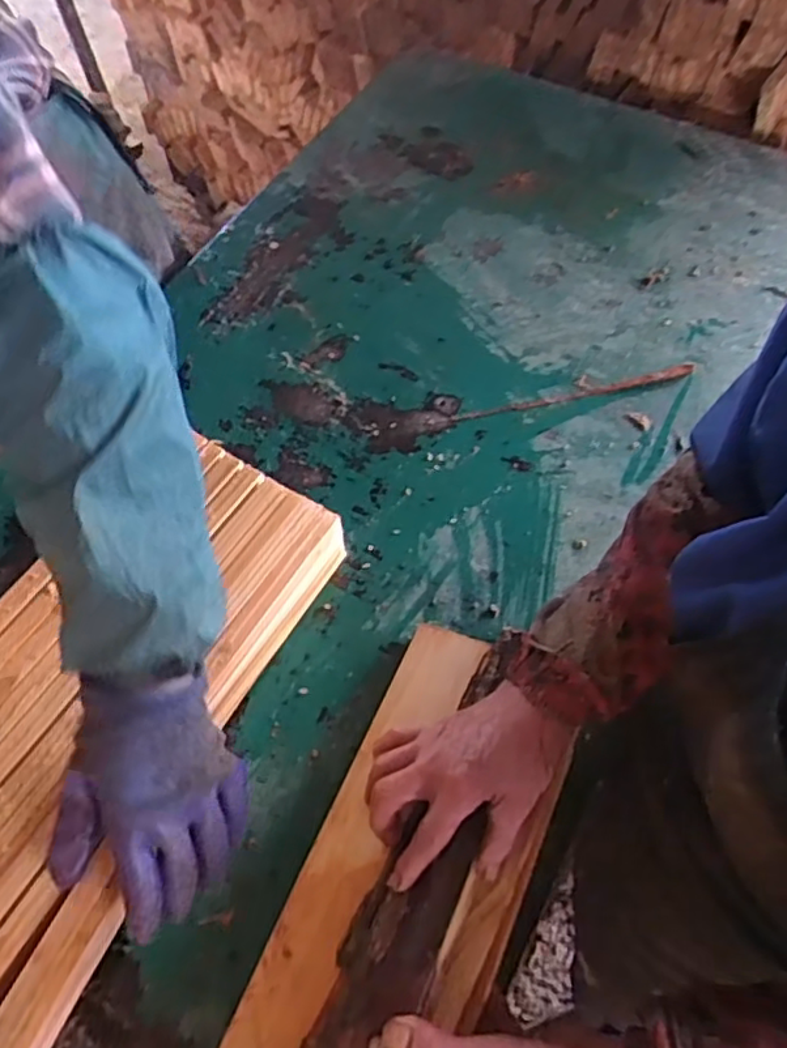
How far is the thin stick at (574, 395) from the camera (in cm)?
79.6
